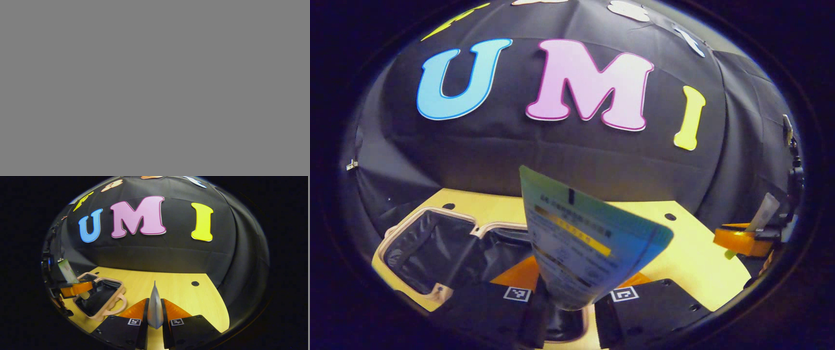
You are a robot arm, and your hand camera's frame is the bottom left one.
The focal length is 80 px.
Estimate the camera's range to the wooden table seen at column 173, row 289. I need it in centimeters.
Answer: Looks like 41.5 cm.
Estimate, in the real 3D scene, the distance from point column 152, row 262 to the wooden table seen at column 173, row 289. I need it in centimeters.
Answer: Roughly 25.3 cm in a straight line.
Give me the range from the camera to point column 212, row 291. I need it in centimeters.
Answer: I'd say 34.1 cm.
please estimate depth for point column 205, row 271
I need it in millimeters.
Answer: About 517 mm from the camera.
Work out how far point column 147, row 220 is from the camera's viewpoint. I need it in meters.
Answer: It's about 0.369 m away.
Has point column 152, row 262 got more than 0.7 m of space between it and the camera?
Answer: No
